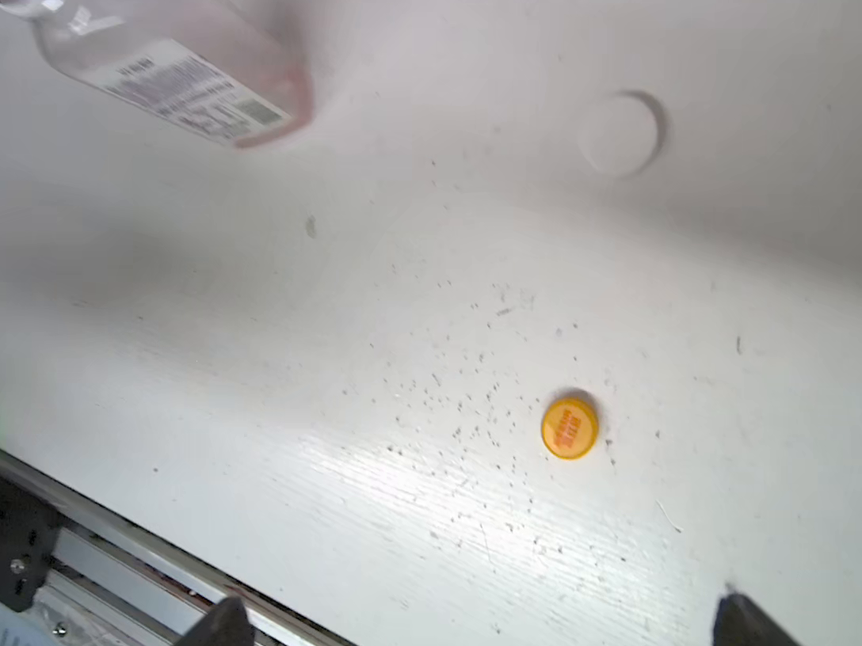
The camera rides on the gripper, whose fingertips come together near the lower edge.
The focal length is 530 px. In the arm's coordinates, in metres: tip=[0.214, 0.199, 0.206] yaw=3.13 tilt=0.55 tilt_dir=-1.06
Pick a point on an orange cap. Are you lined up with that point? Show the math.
Orange cap: pixel (569, 426)
Where the gripper would land: (592, 428)
Gap right in the picture ≈ -0.012 m
Gap up in the picture ≈ 0.001 m
Picture right, in the arm's axes = (cos(yaw), sin(yaw)) = (cos(3.13), sin(3.13)) = (-1.000, 0.012)
Picture up, in the arm's axes = (-sin(yaw), cos(yaw)) = (-0.012, -1.000)
Move = gap right * picture right + gap up * picture up = -0.012 * (-1.000, 0.012) + 0.001 * (-0.012, -1.000) = (0.012, -0.001) m
New position = tip + move = (0.214, 0.199) + (0.012, -0.001) = (0.226, 0.198) m
Distance to move = sqrt(0.012^2 + (-0.001)^2) = 0.012 m
Lined up (within 0.02 m)? 0.012 < 0.02, so yes
